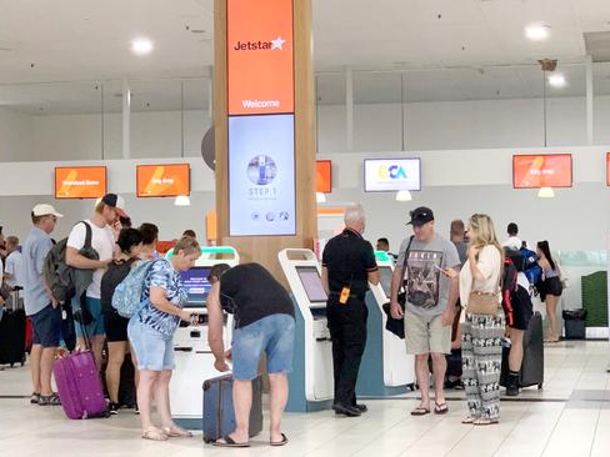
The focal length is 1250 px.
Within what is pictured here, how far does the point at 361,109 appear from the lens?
75.0ft

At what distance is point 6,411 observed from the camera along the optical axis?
9.49 meters

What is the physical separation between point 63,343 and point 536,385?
14.0 feet

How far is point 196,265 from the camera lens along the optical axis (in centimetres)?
874

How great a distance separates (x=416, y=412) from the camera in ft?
29.4

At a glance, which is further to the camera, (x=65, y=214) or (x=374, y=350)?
(x=65, y=214)

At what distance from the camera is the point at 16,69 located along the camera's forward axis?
18.2 metres

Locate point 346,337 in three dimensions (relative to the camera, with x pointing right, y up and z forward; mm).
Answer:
(300, -785, 8963)

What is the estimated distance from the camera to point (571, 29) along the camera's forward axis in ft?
51.5

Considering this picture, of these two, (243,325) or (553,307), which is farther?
(553,307)

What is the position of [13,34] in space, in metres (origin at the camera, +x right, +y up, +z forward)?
(-3.59, 2.39, 15.35)

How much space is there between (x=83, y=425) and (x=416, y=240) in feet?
8.86

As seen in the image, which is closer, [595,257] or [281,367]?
[281,367]

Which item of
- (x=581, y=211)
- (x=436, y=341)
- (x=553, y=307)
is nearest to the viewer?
(x=436, y=341)

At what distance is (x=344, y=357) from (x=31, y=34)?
8.05 meters

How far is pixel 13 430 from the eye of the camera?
834 cm

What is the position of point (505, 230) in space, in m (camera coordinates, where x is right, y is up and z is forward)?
(3.57, -0.03, 22.27)

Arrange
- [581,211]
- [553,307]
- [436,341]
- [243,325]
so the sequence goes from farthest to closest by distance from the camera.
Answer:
[581,211] > [553,307] > [436,341] > [243,325]

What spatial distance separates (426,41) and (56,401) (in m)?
8.43

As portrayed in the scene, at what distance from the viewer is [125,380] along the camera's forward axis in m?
9.45

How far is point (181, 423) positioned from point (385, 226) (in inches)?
569

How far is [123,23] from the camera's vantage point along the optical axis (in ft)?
48.4

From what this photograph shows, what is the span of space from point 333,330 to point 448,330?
83cm
